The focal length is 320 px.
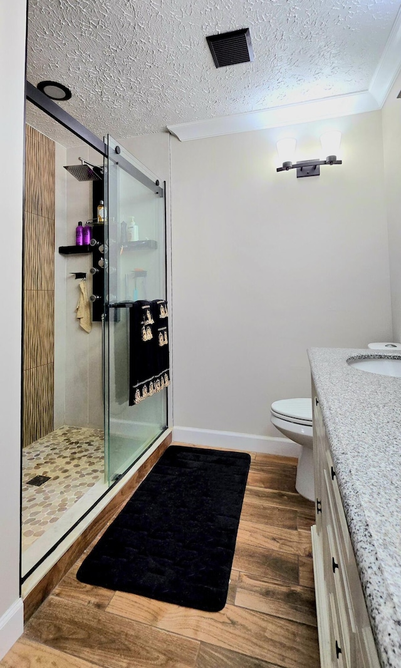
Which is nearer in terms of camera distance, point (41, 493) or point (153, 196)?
point (41, 493)

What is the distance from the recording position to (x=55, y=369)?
2.69 meters

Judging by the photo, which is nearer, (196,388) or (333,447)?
(333,447)

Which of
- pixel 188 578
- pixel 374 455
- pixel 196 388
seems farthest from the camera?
pixel 196 388

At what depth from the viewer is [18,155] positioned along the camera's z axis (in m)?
1.07

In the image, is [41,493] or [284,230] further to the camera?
[284,230]

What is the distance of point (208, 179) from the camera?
94.6 inches

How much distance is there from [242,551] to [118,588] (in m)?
0.54

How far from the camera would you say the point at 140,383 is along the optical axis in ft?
6.48

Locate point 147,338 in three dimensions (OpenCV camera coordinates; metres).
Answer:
(-0.34, 0.03, 2.04)

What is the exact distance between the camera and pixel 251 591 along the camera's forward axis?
124 cm

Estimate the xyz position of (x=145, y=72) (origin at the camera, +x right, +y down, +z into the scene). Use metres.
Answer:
(-0.31, -1.48, 1.80)

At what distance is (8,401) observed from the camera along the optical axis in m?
1.03

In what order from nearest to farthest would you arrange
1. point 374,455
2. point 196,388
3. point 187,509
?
point 374,455 < point 187,509 < point 196,388

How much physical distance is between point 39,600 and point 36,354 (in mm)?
1697

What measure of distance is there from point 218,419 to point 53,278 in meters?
1.78

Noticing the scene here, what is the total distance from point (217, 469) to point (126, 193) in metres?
1.87

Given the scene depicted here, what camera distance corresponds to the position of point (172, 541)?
149 centimetres

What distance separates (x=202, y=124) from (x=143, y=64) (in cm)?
67

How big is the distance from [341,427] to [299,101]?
2.33 m

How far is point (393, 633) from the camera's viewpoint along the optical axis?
228mm

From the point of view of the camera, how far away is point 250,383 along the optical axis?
238cm

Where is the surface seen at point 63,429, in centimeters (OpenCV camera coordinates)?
(-117, 81, 273)
